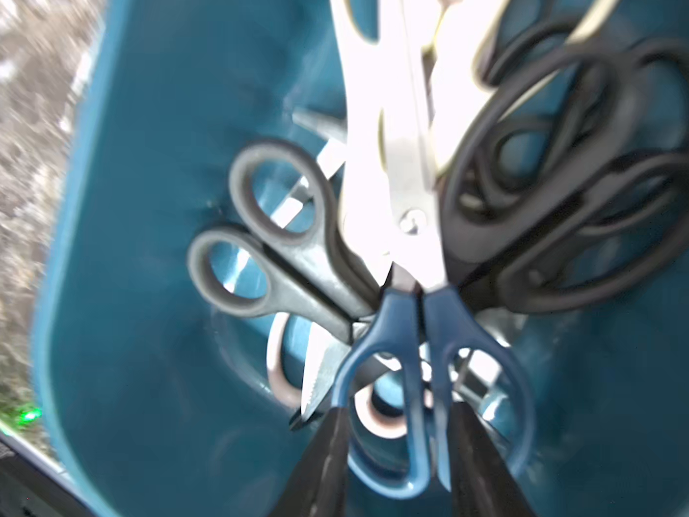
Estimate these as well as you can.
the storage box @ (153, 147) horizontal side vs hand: left
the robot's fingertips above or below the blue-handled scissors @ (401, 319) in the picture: below
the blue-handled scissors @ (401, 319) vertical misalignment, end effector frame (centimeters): up by 2.5
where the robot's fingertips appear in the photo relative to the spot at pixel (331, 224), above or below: below
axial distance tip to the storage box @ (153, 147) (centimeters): 3.5
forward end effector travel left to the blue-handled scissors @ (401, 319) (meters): 0.013
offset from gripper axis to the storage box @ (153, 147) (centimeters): left by 7.1, up by 6.6
